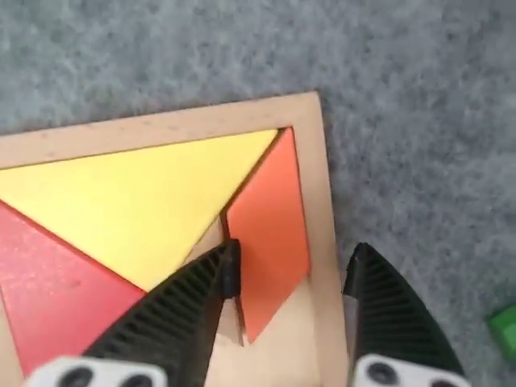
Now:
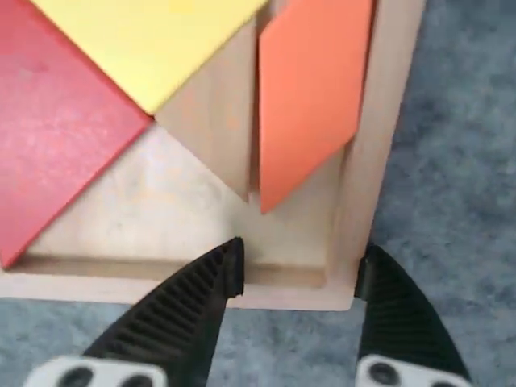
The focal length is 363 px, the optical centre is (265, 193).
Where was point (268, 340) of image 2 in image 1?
out of view
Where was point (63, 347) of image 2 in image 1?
out of view
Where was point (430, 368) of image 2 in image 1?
on the gripper
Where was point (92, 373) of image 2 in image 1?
on the gripper
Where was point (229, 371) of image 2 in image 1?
out of view
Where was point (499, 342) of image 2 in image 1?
out of view
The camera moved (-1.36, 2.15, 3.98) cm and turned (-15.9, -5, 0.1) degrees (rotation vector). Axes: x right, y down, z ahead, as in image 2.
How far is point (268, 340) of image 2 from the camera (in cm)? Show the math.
Match in image 1: out of view, so can't triangulate
Depth ≈ 13.4 cm
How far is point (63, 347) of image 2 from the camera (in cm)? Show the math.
Match in image 1: out of view, so can't triangulate
Depth ≈ 13.7 cm
